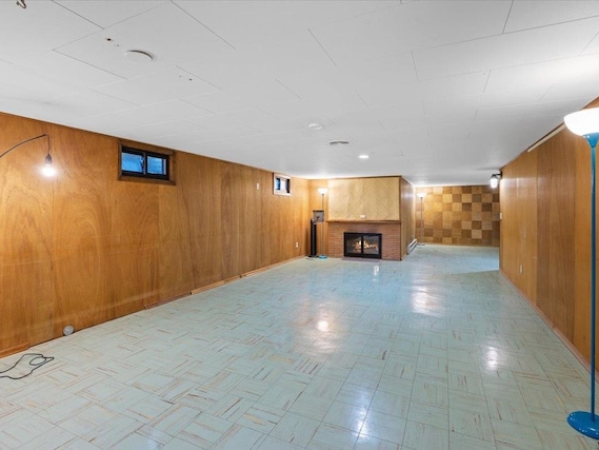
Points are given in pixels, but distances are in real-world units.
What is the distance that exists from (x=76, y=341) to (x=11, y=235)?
1.32 m

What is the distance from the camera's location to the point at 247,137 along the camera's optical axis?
4.15m

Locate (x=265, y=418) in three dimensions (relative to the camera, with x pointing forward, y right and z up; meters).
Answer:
(2.15, -0.23, -1.37)

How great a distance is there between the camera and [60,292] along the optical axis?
3.63 meters

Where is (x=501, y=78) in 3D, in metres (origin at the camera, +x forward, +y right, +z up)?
(2.20, 1.49, 1.08)

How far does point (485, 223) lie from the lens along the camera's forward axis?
37.8 ft

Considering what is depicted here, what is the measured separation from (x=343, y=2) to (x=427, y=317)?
382cm

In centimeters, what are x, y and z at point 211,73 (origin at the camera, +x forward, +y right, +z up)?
(219, -63, 108)

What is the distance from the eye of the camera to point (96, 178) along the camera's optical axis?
399 centimetres

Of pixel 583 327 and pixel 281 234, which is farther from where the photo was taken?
pixel 281 234

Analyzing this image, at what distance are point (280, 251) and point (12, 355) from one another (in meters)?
5.77

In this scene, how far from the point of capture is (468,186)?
1183 centimetres

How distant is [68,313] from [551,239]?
5861 mm

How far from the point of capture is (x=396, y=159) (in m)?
5.82

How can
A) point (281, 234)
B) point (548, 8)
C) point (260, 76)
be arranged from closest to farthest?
point (548, 8)
point (260, 76)
point (281, 234)

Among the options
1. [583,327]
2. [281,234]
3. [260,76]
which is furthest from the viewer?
[281,234]

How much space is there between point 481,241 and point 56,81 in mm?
12974

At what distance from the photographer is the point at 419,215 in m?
12.7

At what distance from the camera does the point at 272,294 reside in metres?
5.34

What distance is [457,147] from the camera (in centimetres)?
458

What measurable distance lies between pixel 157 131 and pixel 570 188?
4.71 meters

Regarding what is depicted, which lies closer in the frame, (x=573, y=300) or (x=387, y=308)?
(x=573, y=300)

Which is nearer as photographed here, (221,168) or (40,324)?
(40,324)
